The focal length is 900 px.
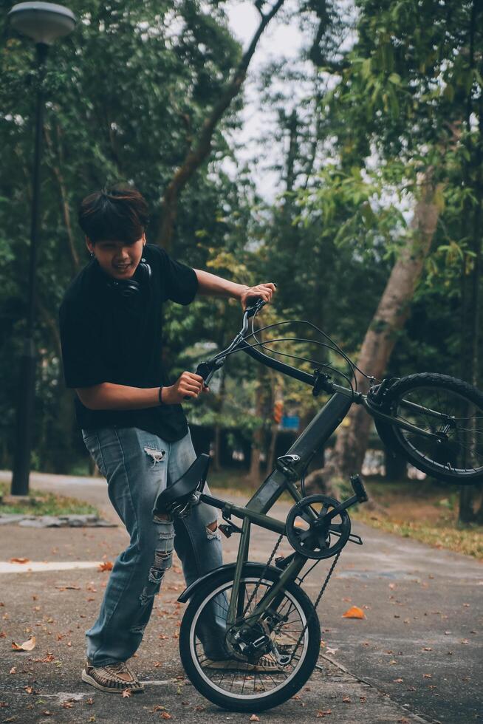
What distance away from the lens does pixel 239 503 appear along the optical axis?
1240 centimetres

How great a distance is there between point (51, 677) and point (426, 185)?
1019cm

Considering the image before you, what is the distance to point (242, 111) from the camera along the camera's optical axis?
912 inches

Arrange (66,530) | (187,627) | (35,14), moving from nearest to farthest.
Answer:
(187,627), (66,530), (35,14)

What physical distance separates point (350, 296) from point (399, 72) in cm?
1341

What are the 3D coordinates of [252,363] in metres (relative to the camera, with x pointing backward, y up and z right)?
(-23.41, -0.03, 0.28)

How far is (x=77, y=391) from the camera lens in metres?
3.58

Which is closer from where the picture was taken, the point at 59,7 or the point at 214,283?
the point at 214,283

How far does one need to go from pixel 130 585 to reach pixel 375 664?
139cm

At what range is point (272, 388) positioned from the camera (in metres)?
21.4

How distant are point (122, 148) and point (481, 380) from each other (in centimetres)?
928

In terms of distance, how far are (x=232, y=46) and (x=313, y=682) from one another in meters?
19.4

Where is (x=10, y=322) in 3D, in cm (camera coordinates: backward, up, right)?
(-2769, 121, -707)

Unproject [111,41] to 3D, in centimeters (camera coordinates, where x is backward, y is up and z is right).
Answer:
(-1641, 582, -235)

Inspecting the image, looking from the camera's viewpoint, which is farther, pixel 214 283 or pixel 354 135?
pixel 354 135

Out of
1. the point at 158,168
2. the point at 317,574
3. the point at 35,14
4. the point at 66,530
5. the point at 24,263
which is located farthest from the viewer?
the point at 24,263

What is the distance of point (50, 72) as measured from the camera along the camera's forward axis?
36.8 feet

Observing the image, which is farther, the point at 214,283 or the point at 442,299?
the point at 442,299

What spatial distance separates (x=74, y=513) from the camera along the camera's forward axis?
1029 cm

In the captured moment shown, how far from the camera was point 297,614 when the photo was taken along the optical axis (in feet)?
11.8

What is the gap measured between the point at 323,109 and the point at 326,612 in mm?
7037

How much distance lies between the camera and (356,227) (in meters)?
12.5

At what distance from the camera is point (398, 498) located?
2284cm
